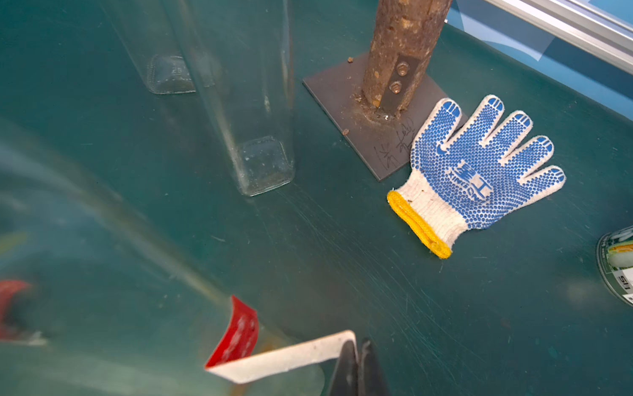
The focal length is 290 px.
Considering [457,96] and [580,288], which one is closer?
[580,288]

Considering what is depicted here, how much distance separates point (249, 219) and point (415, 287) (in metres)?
0.158

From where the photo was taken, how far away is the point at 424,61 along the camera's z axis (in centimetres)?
24.8

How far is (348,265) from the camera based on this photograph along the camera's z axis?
25.1 centimetres

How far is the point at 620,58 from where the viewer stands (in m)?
0.292

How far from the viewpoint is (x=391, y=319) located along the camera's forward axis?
23.3 cm

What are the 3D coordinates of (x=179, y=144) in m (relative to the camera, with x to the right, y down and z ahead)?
(-0.128, -0.048, 0.291)

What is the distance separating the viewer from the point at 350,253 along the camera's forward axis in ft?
0.837

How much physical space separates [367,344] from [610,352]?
0.300m

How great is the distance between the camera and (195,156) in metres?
0.287

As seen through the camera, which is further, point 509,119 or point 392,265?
point 509,119

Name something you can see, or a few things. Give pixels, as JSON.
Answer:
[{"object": "label", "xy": [279, 358]}]

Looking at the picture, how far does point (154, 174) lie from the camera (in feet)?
0.907

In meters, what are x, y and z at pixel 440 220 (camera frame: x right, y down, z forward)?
(0.120, 0.020, 0.261)

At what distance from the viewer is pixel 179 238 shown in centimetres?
25.3

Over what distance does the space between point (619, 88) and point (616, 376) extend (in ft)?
1.107

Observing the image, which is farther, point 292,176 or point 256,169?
point 292,176

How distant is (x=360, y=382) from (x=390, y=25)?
9.41 inches
